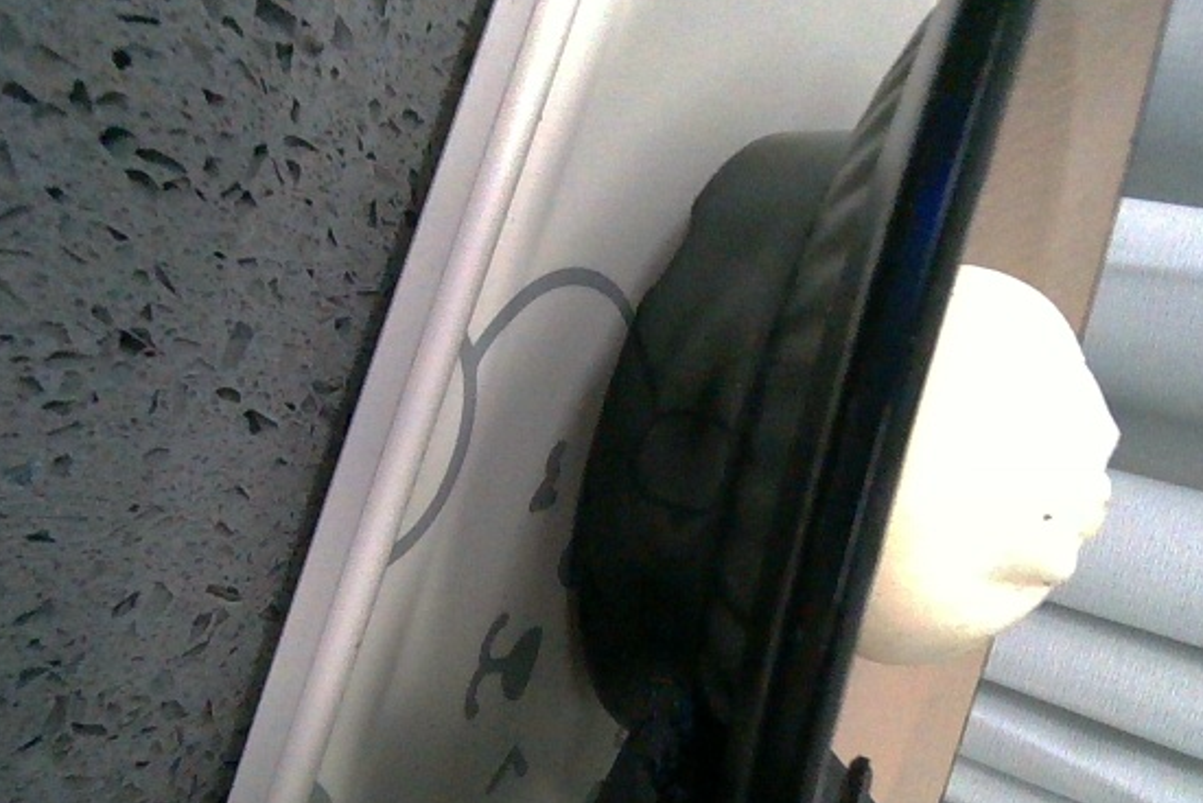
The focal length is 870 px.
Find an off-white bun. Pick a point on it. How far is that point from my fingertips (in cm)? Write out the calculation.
Where the fingertips would meet: pixel (690, 703), depth ~ 10.0 cm
Off-white bun: pixel (1002, 486), depth ~ 10.2 cm
Ahead = object depth - fingertip depth = 10.2 - 10.0 = 0.2 cm
Right of the fingertips ~ 3.7 cm
Down from the fingertips ~ -2.5 cm
Distance = sqrt(ahead**2 + right**2 + down**2) = sqrt(0.2**2 + 3.7**2 + (-2.5)**2) = 4.5 cm
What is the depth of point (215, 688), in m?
0.09
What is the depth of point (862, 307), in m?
0.06
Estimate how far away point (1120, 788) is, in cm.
30.1
